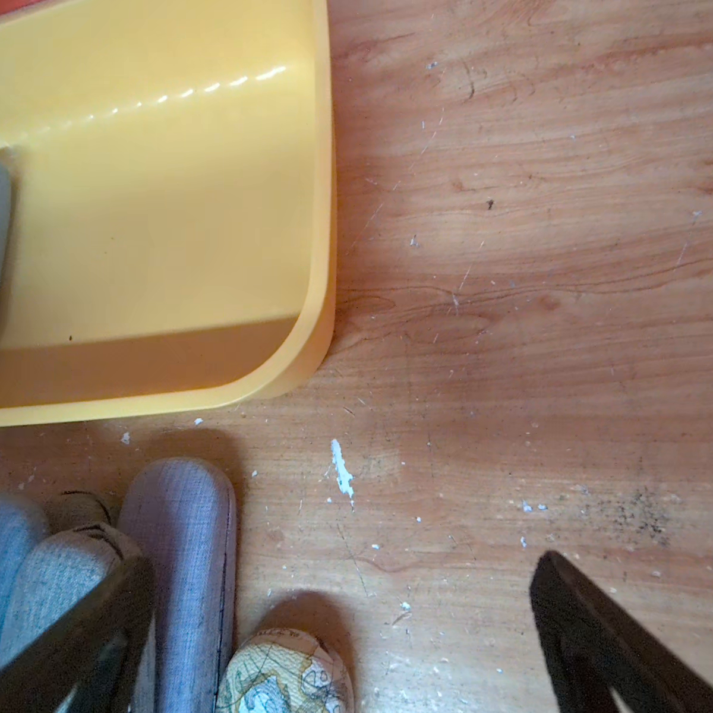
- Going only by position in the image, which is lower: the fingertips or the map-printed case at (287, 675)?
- the map-printed case at (287, 675)
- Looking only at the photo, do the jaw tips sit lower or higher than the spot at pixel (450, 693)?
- higher
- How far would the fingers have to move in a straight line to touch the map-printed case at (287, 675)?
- 0.111 m
